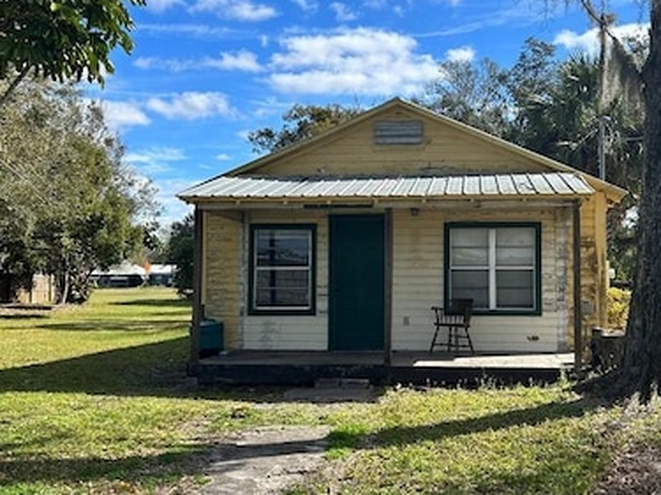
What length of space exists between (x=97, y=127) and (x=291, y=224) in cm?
2679

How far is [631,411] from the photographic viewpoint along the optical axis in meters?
7.62

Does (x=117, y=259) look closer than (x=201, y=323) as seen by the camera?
No

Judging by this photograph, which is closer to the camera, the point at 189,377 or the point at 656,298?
the point at 656,298

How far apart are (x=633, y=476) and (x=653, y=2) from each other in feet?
16.9

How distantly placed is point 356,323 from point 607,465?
259 inches

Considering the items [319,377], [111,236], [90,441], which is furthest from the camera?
[111,236]

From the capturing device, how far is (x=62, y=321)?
2648cm

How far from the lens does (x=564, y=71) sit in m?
26.8

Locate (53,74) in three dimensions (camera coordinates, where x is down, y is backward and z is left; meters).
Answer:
(-1.40, -6.33, 2.21)

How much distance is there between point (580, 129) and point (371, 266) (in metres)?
16.4

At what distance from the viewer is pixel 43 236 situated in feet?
96.7

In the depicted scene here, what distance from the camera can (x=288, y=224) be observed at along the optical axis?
489 inches

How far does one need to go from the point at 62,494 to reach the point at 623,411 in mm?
5376

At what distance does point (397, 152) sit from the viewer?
41.3 feet

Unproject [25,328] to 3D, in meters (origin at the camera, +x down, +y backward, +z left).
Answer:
(2.31, -22.74, 8.66)

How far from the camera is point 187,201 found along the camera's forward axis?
1123 centimetres

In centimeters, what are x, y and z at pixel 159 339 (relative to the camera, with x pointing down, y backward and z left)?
(225, -1923, 417)

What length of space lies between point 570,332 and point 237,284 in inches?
213

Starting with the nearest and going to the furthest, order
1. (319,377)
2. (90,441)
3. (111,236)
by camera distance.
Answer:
(90,441)
(319,377)
(111,236)

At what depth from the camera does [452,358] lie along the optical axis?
1112 cm

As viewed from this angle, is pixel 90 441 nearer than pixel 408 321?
Yes

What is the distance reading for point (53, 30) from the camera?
6.02 meters
